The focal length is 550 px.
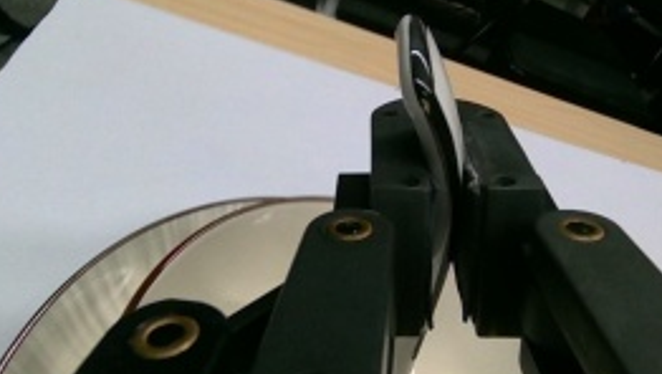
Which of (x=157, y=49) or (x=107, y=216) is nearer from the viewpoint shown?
(x=107, y=216)

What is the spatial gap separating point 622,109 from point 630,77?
134 mm

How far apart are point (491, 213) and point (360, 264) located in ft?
0.081

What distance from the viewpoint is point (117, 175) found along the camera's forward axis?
23.9 centimetres

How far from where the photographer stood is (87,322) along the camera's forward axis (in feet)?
0.544

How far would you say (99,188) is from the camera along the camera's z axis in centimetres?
23.1

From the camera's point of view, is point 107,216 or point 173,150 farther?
point 173,150

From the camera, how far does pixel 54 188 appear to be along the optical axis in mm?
225

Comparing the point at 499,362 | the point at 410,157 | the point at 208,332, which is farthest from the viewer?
the point at 499,362

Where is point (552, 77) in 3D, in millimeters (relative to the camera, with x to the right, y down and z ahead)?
(448, -222, 1055)

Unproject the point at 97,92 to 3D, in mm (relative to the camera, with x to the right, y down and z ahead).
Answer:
(-107, -45, 266)

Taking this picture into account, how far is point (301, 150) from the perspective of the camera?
11.09 inches

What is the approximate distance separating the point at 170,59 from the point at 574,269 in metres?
0.271

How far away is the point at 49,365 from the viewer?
0.513 feet

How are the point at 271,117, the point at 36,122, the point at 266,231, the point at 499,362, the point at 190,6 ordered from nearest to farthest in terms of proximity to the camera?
the point at 266,231 → the point at 499,362 → the point at 36,122 → the point at 271,117 → the point at 190,6

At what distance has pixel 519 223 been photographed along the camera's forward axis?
0.082 m

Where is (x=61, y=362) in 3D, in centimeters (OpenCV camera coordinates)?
(-7.1, 4.7, 15.9)

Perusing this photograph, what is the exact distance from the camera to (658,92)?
46.12 inches

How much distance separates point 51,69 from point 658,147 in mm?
515

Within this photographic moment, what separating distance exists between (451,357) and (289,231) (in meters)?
0.098

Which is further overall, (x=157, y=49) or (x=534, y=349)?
(x=157, y=49)

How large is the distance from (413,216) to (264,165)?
18.9cm

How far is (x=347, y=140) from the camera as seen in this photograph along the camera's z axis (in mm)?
297
